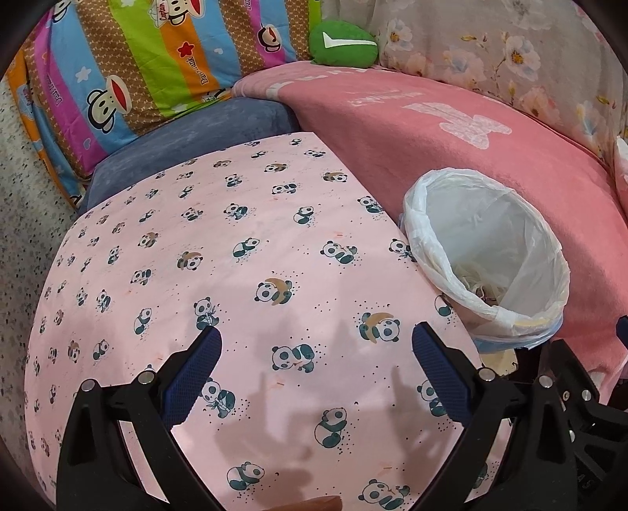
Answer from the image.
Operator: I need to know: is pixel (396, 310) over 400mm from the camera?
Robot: No
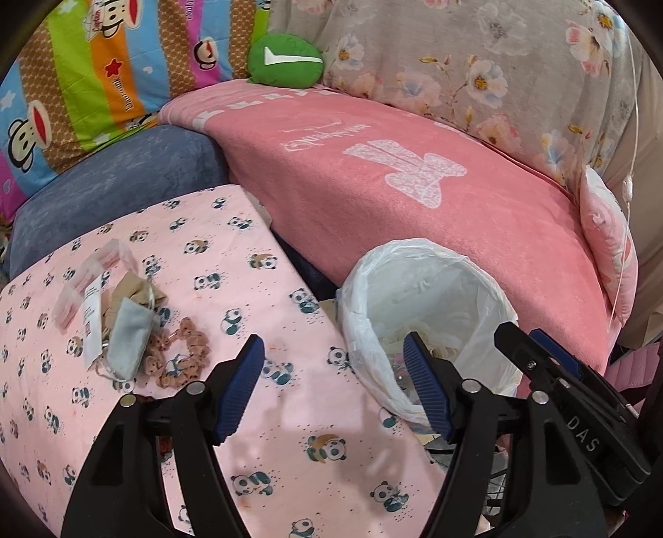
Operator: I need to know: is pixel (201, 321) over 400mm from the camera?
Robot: No
